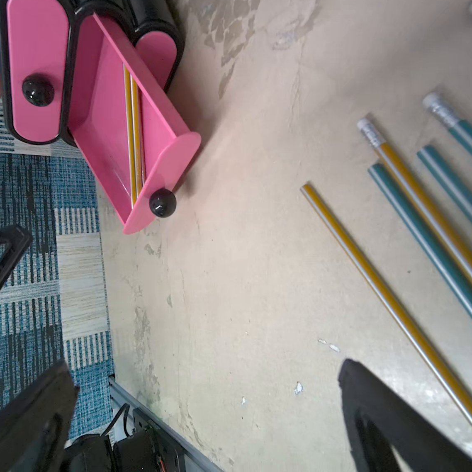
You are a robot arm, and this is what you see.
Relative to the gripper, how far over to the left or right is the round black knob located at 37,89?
18.4 centimeters to the left
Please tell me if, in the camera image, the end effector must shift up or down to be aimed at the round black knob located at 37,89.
Up
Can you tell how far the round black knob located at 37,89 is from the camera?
30.2 centimeters
